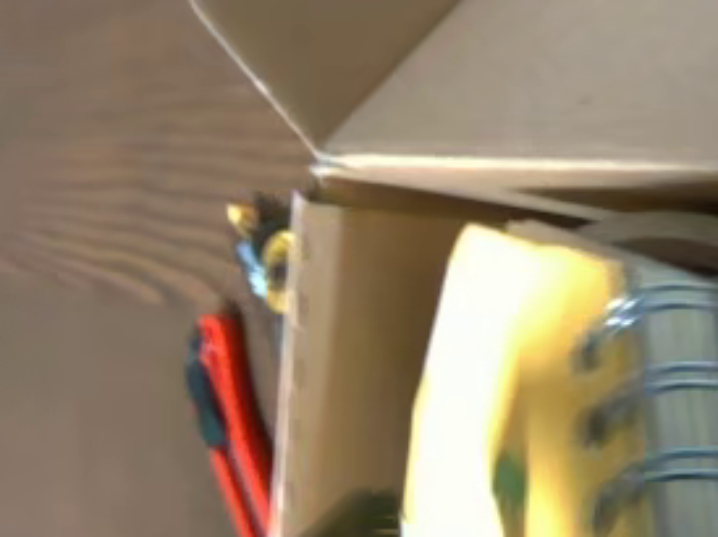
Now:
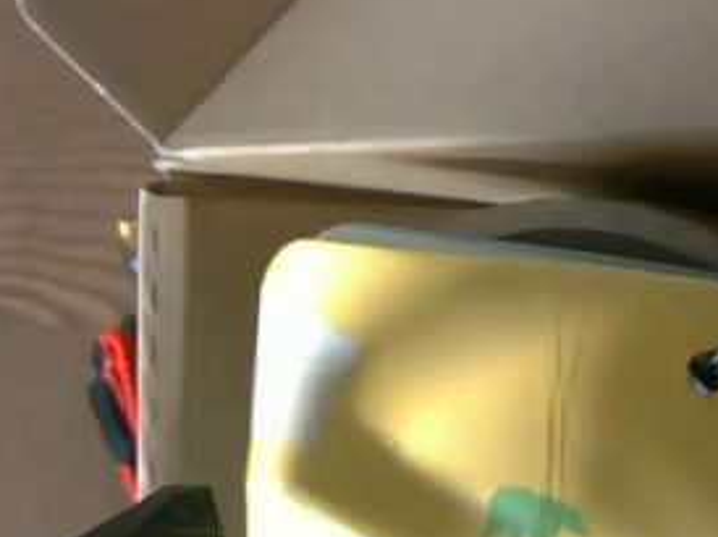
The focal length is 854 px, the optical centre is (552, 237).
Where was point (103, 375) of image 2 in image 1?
[201, 359]
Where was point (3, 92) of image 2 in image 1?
[123, 69]
